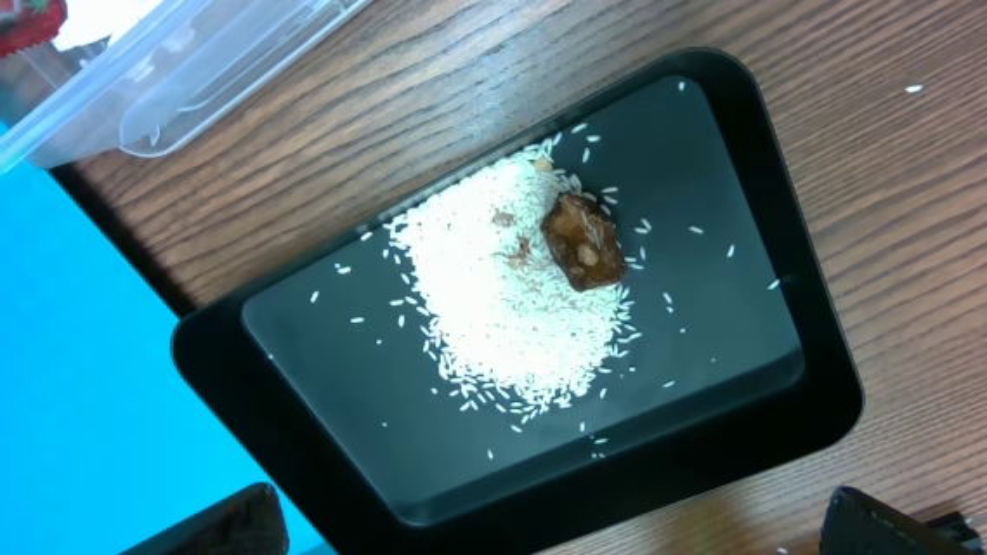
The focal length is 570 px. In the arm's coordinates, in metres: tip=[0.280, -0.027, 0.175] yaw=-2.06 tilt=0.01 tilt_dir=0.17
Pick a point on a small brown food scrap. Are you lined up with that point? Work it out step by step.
Small brown food scrap: pixel (580, 231)
Where the gripper would land: (555, 239)
Offset right in the image ≈ 0.010 m
Offset up in the image ≈ 0.004 m
Image right, in the arm's axes = (cos(yaw), sin(yaw)) = (cos(-2.06), sin(-2.06)) = (-0.470, -0.883)
Image up, in the arm's axes = (-sin(yaw), cos(yaw)) = (0.883, -0.470)
Move = offset right × image right + offset up × image up = 0.010 × (-0.470, -0.883) + 0.004 × (0.883, -0.470) = (-0.001, -0.011) m
Target = tip + move = (0.280, -0.027) + (-0.001, -0.011) = (0.279, -0.038) m
Distance to move = √((-0.001)² + (-0.011)²) = 0.011 m
Lined up (within 0.02 m)? 0.011 < 0.02, so yes
